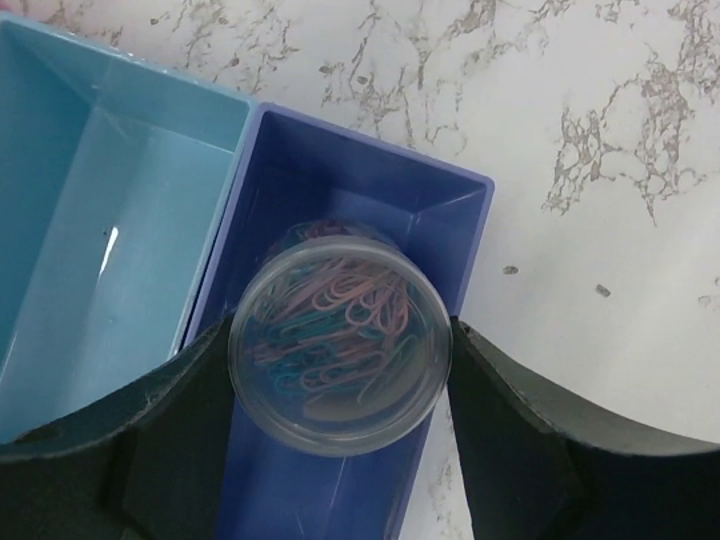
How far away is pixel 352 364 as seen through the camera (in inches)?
5.80

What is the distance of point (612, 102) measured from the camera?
0.243 metres

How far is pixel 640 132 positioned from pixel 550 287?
0.086m

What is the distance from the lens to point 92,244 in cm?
20.6

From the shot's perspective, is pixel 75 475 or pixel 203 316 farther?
pixel 203 316

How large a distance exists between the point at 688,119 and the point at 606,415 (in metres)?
0.224

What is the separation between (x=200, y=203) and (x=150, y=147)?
3.0 centimetres

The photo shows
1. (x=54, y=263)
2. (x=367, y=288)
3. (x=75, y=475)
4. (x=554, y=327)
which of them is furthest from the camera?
(x=554, y=327)

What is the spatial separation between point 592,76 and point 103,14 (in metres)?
0.217

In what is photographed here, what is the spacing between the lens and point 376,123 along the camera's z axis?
22.6cm

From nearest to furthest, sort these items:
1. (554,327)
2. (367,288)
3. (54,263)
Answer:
(367,288)
(54,263)
(554,327)

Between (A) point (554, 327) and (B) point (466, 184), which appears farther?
(A) point (554, 327)

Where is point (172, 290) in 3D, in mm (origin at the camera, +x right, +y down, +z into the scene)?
(-76, 8, 211)

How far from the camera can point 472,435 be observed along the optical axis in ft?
0.390

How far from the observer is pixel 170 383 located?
9.8cm

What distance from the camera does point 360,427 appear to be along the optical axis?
0.480ft

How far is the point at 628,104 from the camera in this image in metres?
0.244

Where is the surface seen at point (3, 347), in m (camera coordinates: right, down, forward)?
(-0.138, 0.030, 0.197)

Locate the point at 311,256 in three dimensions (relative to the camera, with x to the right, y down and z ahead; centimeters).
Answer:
(-1.3, -0.4, 14.2)

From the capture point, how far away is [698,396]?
0.246m

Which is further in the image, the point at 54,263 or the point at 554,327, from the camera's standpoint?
the point at 554,327

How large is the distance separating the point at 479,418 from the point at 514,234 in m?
0.137

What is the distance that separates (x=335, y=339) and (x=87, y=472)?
8.7 centimetres
